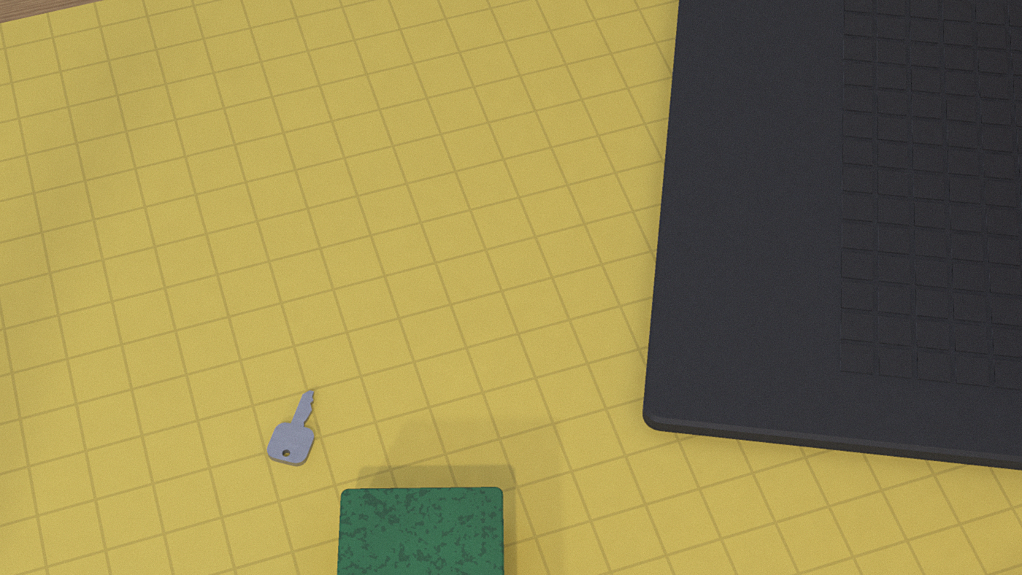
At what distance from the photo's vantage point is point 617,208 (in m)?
0.881

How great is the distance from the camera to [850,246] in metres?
0.851

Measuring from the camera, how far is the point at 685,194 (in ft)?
2.857

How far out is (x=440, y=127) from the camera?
0.912 metres

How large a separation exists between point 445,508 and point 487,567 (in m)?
0.035

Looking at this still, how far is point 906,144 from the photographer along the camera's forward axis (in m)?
0.891

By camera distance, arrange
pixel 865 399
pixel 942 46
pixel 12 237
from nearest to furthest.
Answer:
pixel 865 399 → pixel 12 237 → pixel 942 46

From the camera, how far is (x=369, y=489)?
0.744 meters

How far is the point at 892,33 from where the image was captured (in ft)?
3.071

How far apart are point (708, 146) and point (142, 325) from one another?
0.317m

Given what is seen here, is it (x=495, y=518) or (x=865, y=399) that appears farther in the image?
(x=865, y=399)

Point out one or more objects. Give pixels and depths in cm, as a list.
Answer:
- key (293, 435): 79.7 cm

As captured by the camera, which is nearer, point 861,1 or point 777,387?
point 777,387

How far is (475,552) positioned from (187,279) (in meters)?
0.233

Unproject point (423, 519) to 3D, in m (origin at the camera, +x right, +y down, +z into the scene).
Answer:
(-0.039, 0.105, 0.736)

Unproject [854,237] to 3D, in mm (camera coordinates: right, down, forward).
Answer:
(180, -26, 854)

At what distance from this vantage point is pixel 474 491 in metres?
0.744

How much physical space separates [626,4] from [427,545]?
384mm
